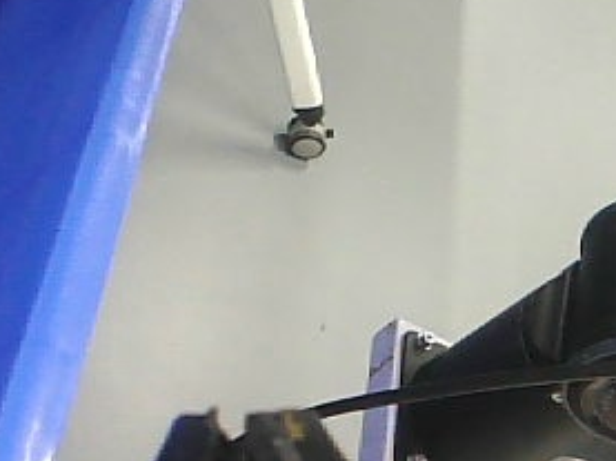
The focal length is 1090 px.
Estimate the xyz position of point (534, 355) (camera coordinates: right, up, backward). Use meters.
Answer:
(0.094, -0.052, -0.461)

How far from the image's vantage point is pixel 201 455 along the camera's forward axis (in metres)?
0.109

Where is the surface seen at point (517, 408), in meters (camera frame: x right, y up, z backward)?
(0.090, -0.077, -0.477)

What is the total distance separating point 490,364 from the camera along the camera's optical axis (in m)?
0.490

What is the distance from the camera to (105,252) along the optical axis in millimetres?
252

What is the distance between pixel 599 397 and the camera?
436 millimetres

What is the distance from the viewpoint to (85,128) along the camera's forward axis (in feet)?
0.899

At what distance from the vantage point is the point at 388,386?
0.550m

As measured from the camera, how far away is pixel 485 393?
1.609 feet

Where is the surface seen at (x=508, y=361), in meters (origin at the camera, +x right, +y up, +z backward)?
(0.086, -0.057, -0.478)

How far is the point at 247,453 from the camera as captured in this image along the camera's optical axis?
0.114m

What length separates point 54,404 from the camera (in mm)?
224

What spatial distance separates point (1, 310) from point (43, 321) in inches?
0.92
